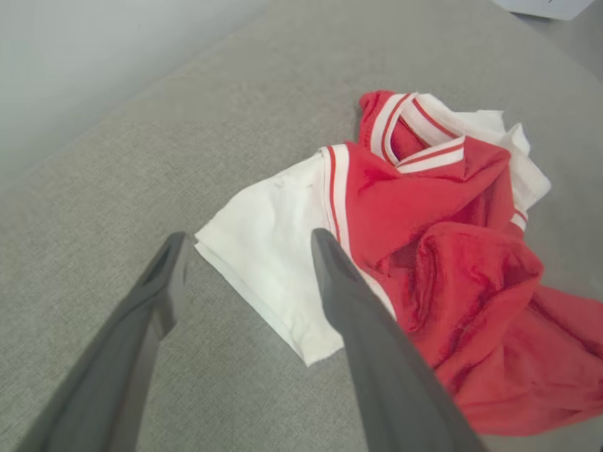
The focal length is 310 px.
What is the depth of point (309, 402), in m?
0.199
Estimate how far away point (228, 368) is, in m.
0.200
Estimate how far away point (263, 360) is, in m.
0.205
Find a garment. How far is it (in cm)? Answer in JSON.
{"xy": [421, 193], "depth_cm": 21.4}
